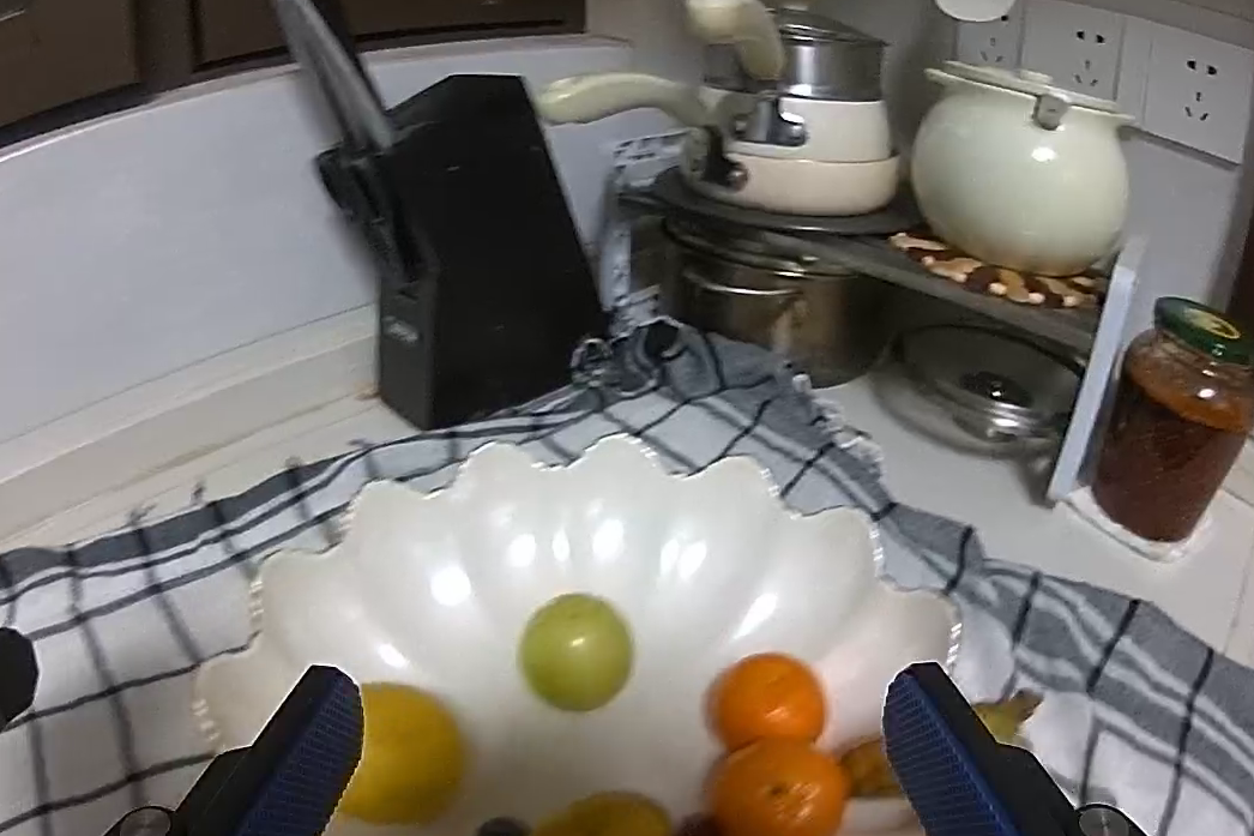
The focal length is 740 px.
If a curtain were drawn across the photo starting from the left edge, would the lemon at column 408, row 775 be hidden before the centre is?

yes

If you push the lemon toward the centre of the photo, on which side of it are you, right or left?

left

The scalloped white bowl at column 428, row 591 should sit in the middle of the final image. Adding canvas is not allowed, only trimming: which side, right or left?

right

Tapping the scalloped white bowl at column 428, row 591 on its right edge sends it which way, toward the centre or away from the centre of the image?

away from the centre

